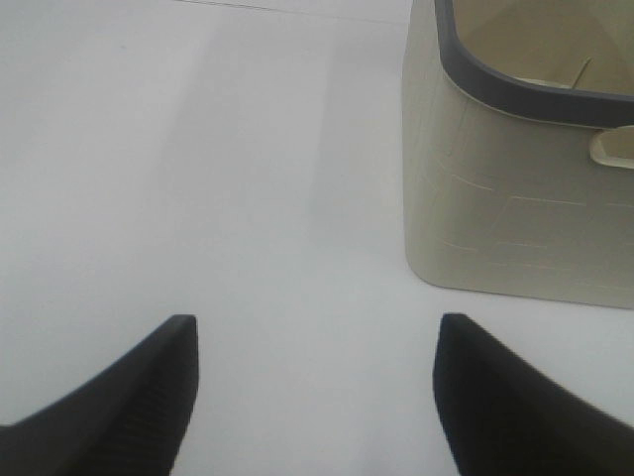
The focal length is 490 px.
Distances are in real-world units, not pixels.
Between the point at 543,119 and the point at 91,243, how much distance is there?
0.361 m

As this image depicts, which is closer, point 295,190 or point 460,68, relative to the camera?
point 460,68

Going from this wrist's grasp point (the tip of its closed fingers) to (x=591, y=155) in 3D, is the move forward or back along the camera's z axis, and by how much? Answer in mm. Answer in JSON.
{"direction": "forward", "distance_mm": 160}

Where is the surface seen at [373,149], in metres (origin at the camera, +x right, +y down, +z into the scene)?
(0.060, -0.076, 0.528)

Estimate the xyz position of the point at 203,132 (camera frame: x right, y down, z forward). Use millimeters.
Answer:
(-120, -94, 526)

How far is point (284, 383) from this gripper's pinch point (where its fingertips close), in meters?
0.258

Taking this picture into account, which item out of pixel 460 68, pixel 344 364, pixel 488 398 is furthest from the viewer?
pixel 344 364

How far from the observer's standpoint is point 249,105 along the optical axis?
1.834 feet

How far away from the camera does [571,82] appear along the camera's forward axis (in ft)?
2.008

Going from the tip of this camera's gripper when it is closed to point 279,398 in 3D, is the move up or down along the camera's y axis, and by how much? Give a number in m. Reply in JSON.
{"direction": "down", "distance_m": 0.095}

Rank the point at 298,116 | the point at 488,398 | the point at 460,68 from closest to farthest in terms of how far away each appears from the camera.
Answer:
the point at 488,398
the point at 460,68
the point at 298,116

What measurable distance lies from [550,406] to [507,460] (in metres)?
0.013

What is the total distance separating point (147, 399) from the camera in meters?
0.087

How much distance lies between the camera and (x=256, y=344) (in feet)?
1.245

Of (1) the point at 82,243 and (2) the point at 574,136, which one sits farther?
(1) the point at 82,243

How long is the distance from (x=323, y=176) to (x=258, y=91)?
0.151 metres

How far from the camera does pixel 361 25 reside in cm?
68.3

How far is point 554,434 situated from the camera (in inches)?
2.76

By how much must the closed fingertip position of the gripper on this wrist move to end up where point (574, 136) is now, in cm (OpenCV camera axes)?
(14.0, -7.7, 15.2)

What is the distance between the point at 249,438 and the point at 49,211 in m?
0.271

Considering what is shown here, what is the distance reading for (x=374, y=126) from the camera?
0.552 metres

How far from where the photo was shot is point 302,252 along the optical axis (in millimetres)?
437

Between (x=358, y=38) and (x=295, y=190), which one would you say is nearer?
(x=295, y=190)

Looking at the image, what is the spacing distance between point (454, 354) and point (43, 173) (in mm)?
473

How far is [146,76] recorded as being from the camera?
578 millimetres

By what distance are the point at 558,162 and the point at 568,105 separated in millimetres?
45

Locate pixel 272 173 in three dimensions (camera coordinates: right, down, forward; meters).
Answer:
(-0.044, -0.048, 0.495)
